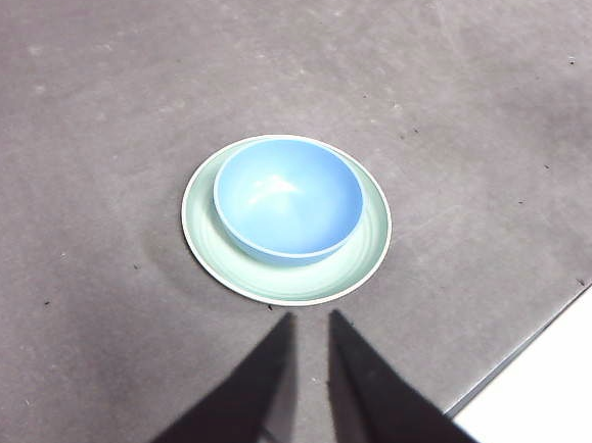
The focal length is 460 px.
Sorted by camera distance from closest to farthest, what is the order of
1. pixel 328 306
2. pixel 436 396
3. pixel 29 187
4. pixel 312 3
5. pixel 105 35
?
pixel 436 396 → pixel 328 306 → pixel 29 187 → pixel 105 35 → pixel 312 3

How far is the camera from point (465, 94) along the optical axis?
626 millimetres

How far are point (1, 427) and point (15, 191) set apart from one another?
8.44 inches

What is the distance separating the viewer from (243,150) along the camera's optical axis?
447mm

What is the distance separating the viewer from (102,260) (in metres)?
0.418

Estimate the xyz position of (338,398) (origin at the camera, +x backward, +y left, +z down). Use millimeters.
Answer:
(-100, -9, 38)

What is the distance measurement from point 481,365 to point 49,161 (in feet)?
1.484

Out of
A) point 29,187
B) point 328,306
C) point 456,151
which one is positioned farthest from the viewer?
point 456,151

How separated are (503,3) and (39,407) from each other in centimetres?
86.6

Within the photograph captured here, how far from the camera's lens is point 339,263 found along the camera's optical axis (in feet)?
1.421

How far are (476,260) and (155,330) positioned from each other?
0.313 meters

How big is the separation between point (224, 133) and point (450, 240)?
0.899 feet

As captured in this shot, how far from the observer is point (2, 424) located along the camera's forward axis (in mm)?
336

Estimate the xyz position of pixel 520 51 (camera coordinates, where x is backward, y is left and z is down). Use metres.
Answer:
(-0.705, -0.348, -0.264)

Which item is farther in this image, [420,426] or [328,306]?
[328,306]

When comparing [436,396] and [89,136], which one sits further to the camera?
[89,136]

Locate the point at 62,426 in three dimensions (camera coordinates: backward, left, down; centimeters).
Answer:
(-34.0, 16.5, 14.6)

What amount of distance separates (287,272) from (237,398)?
0.344 meters

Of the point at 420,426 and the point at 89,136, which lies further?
the point at 89,136

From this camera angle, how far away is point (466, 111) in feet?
1.980

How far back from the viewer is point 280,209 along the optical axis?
0.466 meters

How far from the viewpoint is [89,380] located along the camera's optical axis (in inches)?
14.17

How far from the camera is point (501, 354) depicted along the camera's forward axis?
1.354 feet
